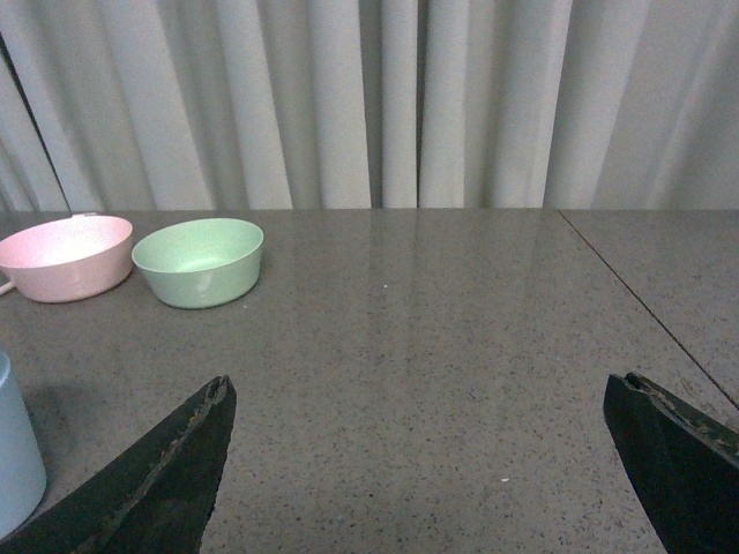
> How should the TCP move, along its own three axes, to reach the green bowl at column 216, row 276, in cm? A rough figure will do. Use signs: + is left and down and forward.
14, 12, 26
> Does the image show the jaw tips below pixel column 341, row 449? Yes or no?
No.
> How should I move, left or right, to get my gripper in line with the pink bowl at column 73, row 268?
left
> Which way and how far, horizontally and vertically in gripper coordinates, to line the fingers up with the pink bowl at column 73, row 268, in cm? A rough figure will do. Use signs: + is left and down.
27, 12
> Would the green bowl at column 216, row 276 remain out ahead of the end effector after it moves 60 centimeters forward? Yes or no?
No.
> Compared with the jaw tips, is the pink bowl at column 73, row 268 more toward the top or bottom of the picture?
Top.
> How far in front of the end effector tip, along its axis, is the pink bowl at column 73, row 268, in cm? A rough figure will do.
28
